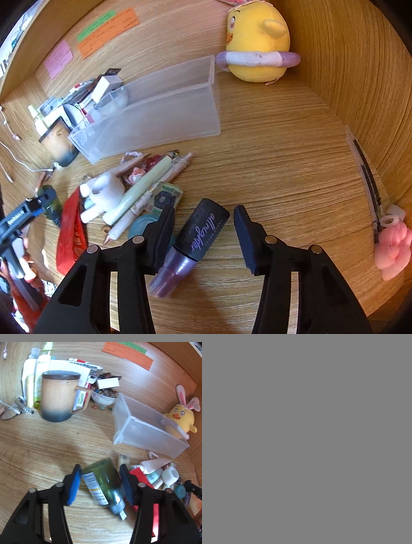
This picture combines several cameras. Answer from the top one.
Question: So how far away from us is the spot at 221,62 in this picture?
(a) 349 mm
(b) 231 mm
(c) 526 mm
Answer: b

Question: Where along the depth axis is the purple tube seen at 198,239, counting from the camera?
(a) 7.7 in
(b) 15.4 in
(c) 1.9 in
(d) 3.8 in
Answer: d

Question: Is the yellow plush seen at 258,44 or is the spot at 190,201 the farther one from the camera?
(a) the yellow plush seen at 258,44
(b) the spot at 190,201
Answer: a

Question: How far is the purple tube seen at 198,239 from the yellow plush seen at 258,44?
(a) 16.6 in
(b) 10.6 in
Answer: b

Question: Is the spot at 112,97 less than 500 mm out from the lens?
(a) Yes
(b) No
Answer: a

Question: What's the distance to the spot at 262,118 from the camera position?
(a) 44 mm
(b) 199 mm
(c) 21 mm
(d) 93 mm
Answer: b

